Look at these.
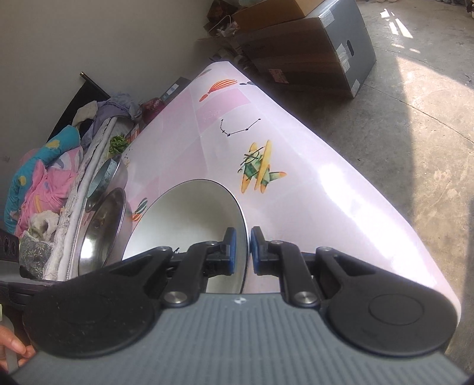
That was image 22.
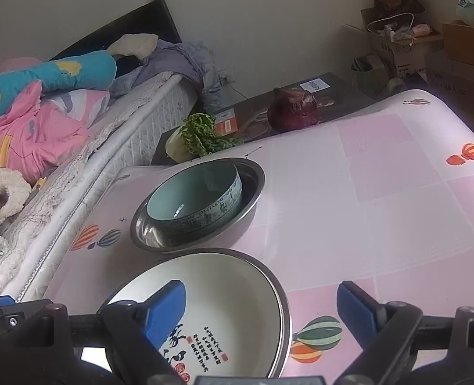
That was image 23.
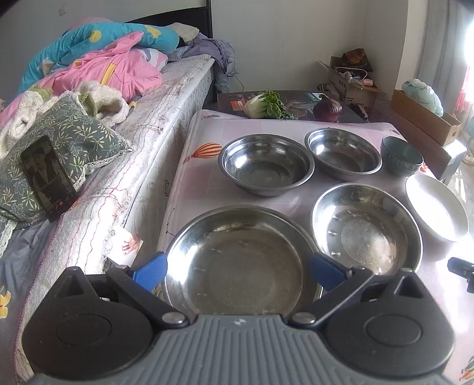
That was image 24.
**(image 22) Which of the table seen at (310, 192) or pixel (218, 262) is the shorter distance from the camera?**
pixel (218, 262)

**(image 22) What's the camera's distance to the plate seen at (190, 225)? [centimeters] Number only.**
20.3

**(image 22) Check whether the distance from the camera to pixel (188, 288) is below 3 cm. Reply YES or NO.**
NO

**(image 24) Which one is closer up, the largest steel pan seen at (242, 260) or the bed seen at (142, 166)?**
largest steel pan

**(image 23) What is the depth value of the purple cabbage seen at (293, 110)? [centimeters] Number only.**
60.8

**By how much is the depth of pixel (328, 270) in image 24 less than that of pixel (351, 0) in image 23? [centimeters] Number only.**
141.4

